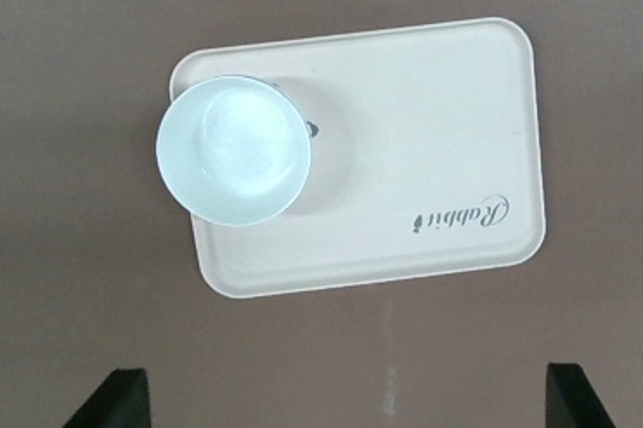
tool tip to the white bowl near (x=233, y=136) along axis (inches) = 15.6
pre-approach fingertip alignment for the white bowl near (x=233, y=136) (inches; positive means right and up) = -4.9, 0.7
